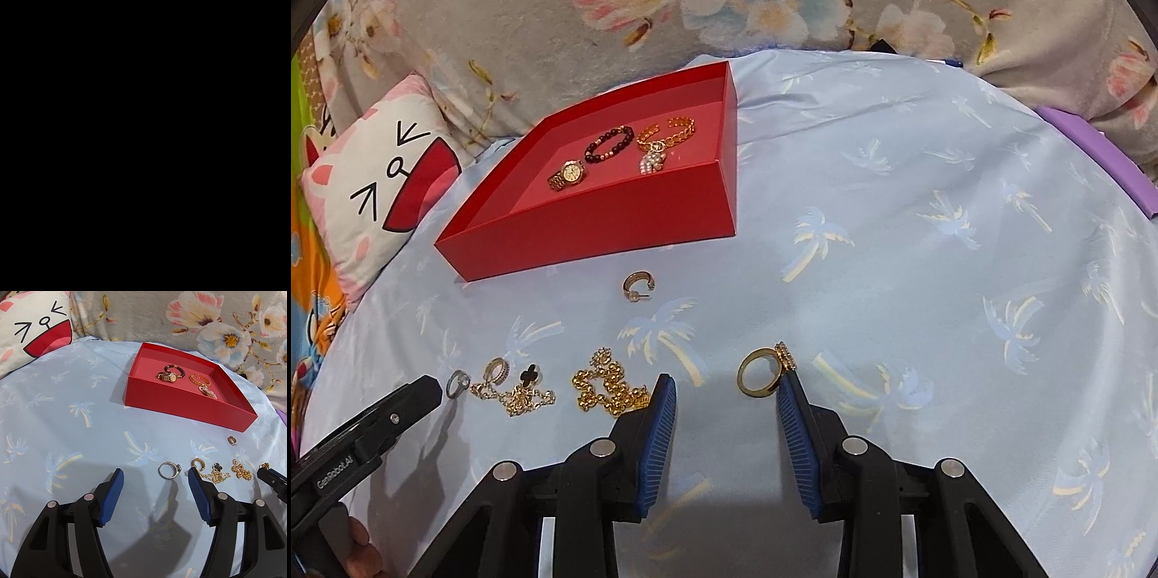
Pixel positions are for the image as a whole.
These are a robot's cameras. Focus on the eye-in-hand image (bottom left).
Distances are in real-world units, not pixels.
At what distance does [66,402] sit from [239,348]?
59.4cm

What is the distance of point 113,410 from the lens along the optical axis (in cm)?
18.6

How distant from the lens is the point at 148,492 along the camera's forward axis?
0.121 meters

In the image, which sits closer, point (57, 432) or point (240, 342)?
point (57, 432)

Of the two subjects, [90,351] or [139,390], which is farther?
[90,351]

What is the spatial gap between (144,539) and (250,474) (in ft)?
0.594

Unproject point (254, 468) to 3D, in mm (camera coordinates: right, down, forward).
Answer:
(183, 58, 165)

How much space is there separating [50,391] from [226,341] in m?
0.567

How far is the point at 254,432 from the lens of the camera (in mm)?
238

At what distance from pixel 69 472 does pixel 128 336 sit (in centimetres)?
50.0

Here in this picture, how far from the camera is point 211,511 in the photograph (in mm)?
61

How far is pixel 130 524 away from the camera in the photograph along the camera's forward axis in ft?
0.321

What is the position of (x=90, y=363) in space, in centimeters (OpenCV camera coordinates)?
(-12.7, -16.3, 26.9)

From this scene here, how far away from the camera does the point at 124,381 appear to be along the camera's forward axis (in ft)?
0.804

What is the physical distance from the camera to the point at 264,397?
1.228ft

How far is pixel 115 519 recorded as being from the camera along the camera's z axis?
9.8 cm

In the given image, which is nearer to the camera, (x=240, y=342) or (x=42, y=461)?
(x=42, y=461)
